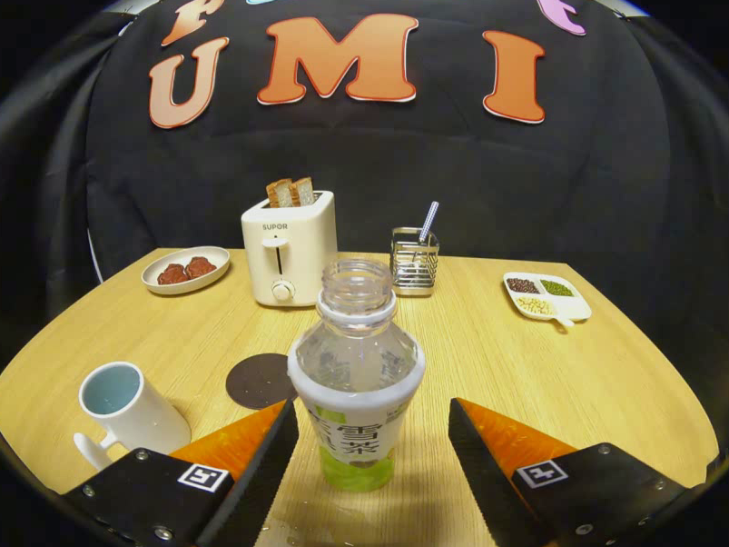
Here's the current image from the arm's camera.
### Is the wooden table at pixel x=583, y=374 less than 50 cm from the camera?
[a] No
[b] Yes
[b]

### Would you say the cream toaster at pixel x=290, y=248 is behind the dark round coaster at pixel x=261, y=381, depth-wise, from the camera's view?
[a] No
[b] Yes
[b]

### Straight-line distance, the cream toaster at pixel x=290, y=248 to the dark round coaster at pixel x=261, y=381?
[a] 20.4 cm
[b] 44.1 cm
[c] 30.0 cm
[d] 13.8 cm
[a]

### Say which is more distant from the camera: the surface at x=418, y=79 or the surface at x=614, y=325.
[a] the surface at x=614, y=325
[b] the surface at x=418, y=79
[b]

